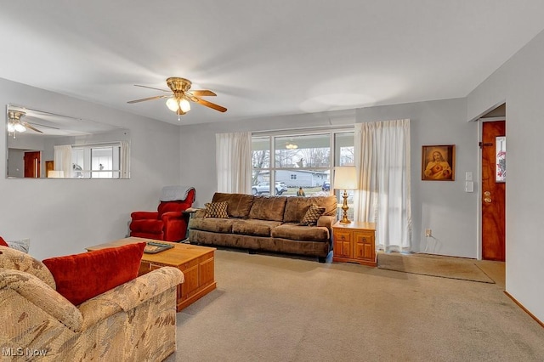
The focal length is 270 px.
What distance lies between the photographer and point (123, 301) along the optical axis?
1459 millimetres

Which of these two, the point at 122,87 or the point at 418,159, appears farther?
the point at 418,159

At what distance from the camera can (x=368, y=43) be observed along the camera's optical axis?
2.53 m

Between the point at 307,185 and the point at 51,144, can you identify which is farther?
the point at 307,185

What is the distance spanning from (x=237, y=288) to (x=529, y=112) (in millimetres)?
3364

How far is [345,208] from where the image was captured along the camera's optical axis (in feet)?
14.1

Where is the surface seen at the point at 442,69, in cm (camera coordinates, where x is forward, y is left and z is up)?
(311, -199, 131)

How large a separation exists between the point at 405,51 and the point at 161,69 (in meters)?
2.64

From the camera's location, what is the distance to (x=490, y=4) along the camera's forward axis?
196 cm

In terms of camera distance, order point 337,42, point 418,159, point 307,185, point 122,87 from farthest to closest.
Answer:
point 307,185 → point 418,159 → point 122,87 → point 337,42

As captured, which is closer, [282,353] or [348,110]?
[282,353]

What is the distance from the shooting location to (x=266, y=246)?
426 centimetres

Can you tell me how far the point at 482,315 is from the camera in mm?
2389

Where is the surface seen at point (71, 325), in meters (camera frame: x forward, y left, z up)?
(1.20, 0.90, -0.65)

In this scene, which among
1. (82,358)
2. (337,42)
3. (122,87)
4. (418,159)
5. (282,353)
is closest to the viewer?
(82,358)

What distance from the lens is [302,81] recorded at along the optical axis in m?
3.50

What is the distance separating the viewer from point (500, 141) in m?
3.94

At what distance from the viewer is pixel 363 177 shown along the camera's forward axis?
185 inches

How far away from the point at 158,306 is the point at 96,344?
0.41 metres

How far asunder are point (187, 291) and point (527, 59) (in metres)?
3.93

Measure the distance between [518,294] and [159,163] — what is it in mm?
5984

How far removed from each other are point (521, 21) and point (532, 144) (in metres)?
1.05

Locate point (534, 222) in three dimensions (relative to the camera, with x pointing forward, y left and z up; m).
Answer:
(2.38, -2.36, -0.37)
